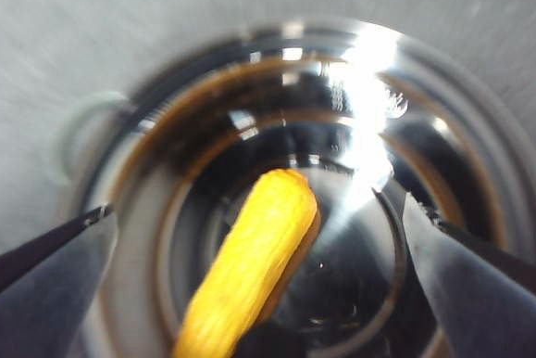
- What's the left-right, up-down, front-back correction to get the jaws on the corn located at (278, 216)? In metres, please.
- 0.009 meters right, 0.063 meters down and 0.098 meters forward to get there.
